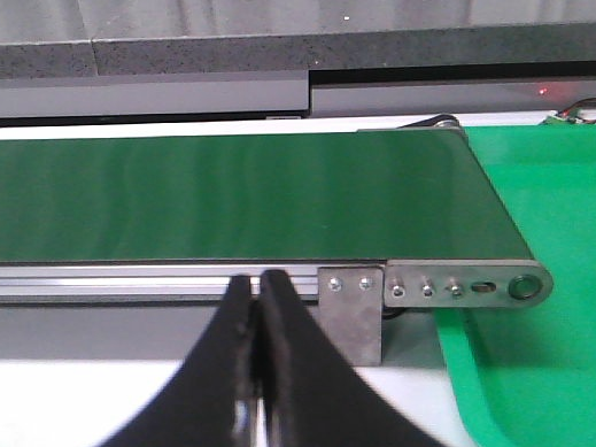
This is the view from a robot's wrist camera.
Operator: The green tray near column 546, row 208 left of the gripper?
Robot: no
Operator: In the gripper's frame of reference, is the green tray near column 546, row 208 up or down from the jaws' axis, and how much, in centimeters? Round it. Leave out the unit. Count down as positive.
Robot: 12
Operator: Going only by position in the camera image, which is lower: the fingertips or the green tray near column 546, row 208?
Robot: the fingertips
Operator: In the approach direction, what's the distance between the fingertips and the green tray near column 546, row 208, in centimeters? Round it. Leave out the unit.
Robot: 30
